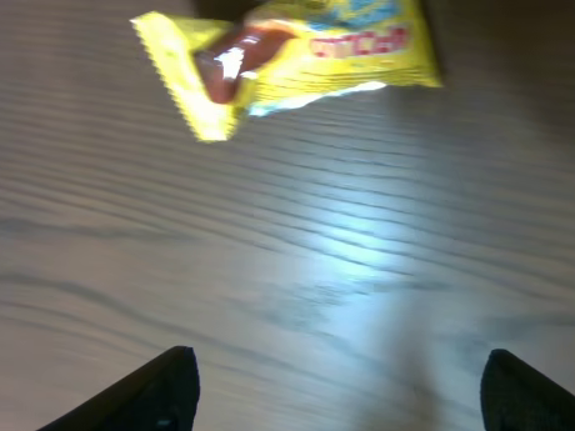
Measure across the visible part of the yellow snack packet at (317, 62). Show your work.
True size ≈ 10.8 cm
Endpoints: (162, 79), (431, 51)
Size in the image = sqrt((431 - 162)^2 + (79 - 51)^2) = 270 px
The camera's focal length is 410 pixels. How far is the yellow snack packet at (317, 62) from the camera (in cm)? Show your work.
Depth = focal length * true size / size in the image = 410 * 10.8 / 270 = 16.4 cm
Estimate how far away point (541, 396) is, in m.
0.070
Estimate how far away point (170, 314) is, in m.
0.249
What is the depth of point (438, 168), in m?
0.178
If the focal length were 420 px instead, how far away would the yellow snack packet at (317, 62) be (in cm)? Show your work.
Depth = focal length * true size / size in the image = 420 * 10.8 / 270 = 16.8 cm
